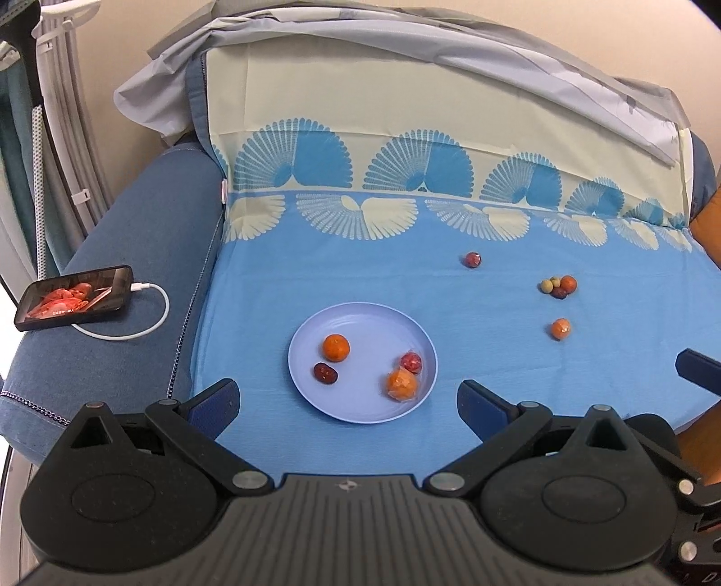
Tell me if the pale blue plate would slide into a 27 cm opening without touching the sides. Yep.
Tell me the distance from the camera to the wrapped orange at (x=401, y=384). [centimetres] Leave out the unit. 40.4
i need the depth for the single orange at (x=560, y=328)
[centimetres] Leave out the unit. 48.7
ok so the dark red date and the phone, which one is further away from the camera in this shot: dark red date
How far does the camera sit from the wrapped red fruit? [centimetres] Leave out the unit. 43.4
